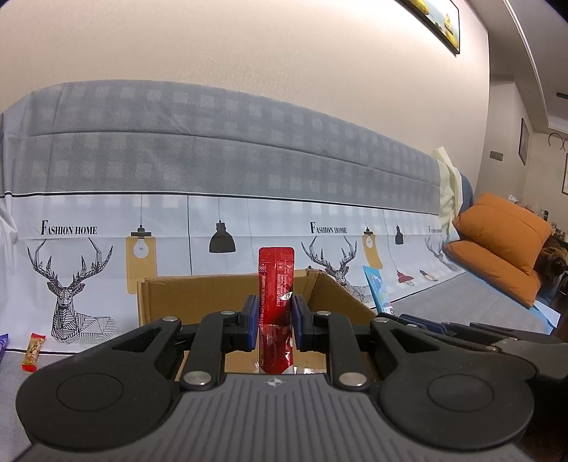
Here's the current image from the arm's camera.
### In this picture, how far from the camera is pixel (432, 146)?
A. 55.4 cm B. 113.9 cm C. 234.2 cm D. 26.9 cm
B. 113.9 cm

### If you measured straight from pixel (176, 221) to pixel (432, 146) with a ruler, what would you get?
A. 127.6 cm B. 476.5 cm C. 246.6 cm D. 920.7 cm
A. 127.6 cm

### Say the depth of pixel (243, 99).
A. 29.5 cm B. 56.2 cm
B. 56.2 cm

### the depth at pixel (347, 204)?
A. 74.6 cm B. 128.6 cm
A. 74.6 cm

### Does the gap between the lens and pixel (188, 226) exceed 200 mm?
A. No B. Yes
B. Yes

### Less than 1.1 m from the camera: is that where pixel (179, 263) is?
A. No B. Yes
B. Yes

